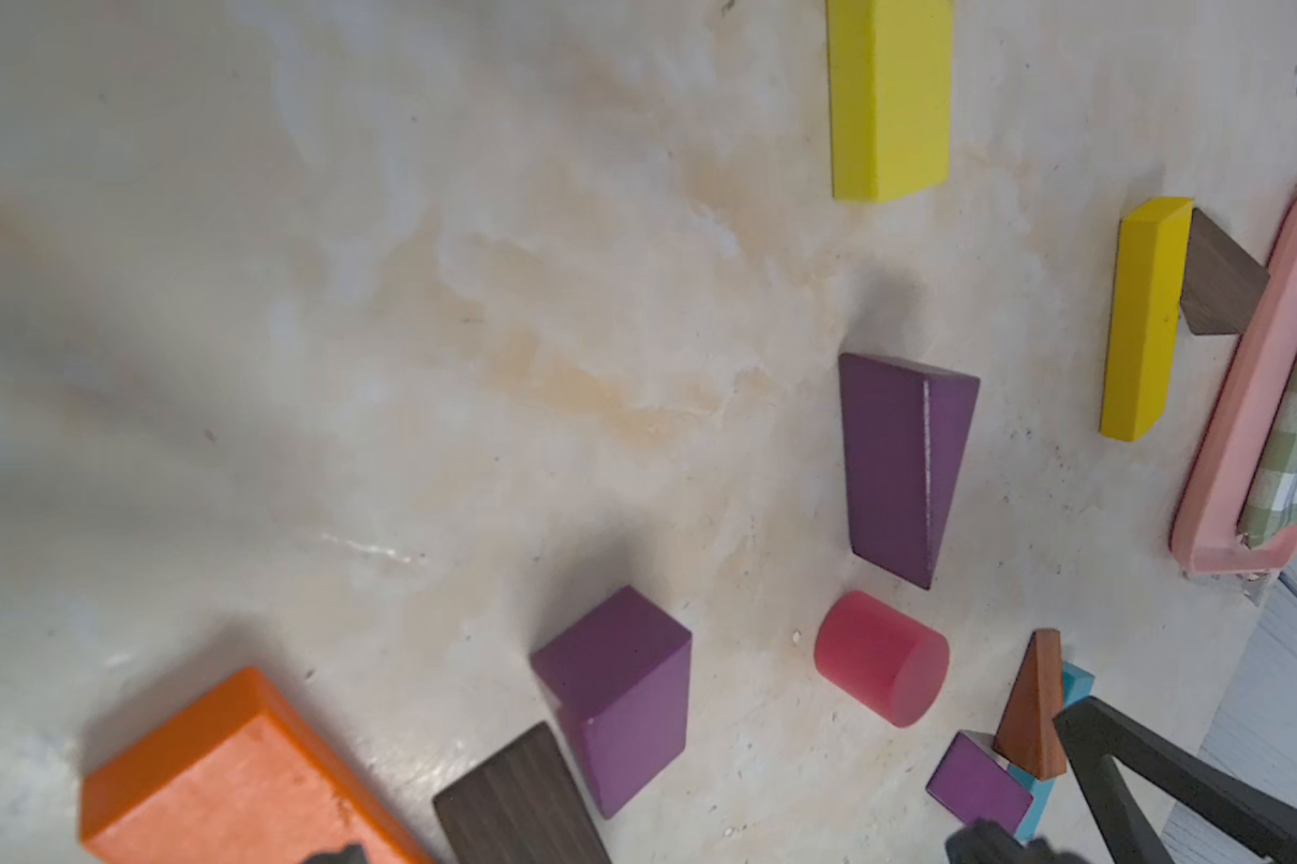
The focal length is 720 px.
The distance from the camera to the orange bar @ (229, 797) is 12 centimetres.
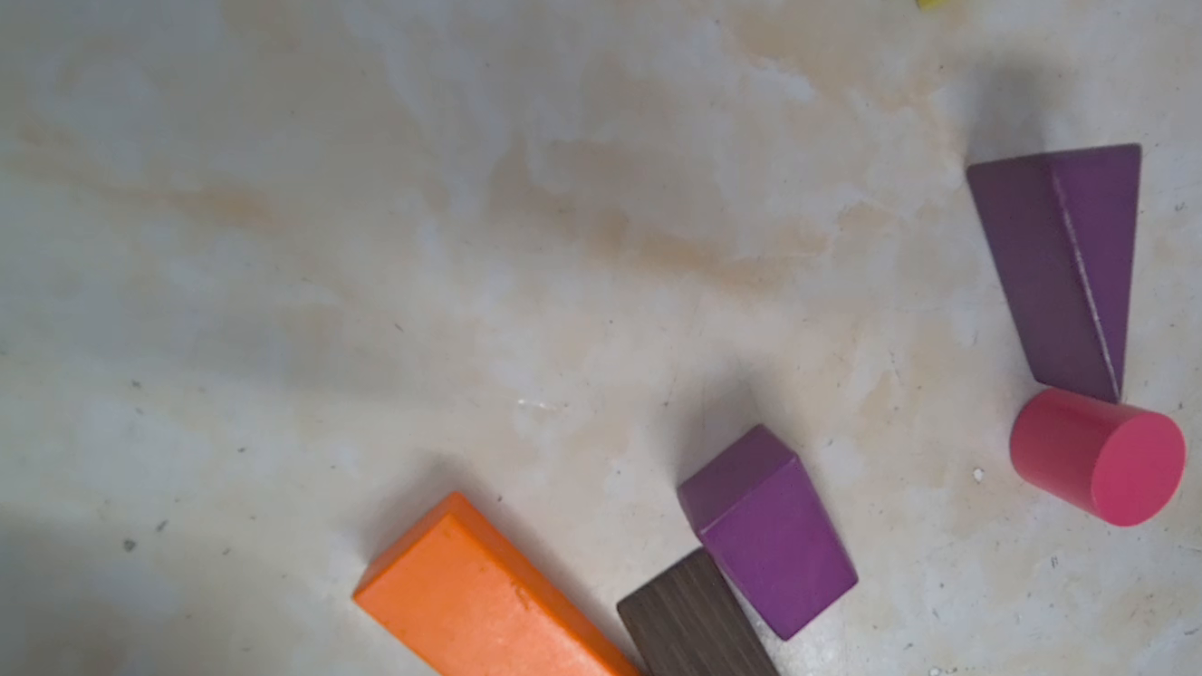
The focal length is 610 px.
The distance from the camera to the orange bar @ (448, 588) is 14 centimetres.
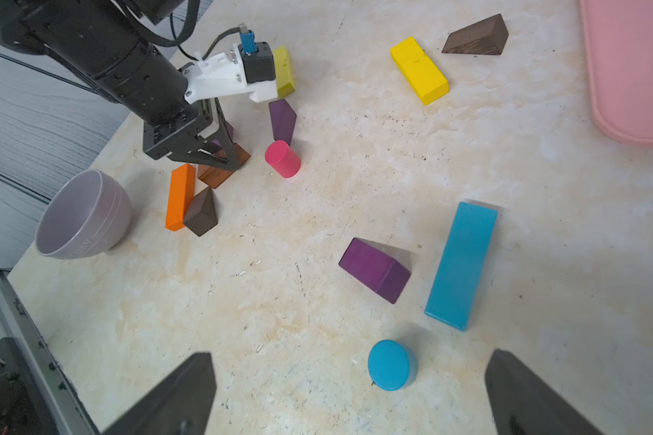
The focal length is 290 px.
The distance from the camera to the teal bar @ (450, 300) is 21 centimetres.
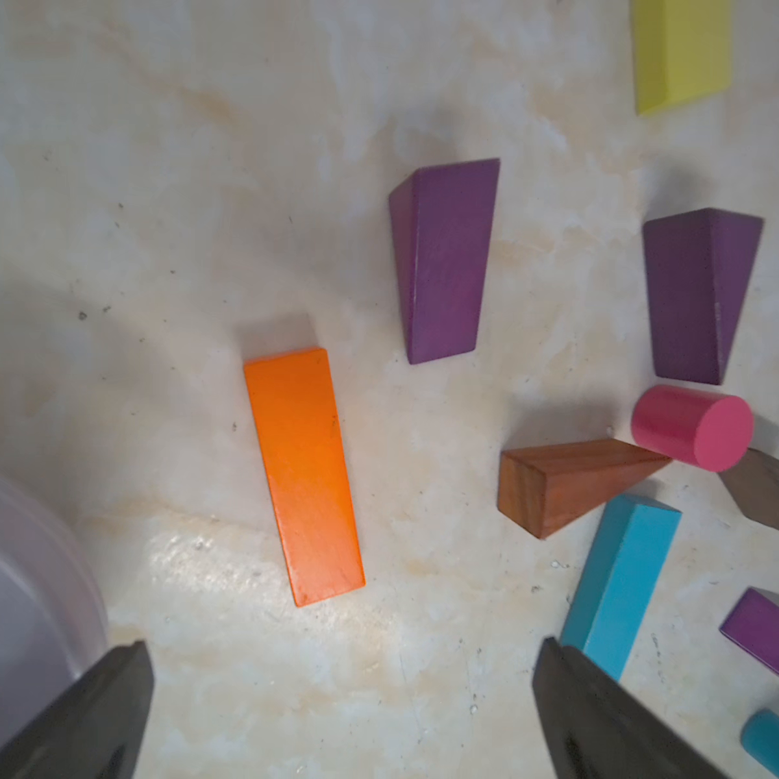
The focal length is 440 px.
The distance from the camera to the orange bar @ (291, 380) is 15 centimetres.
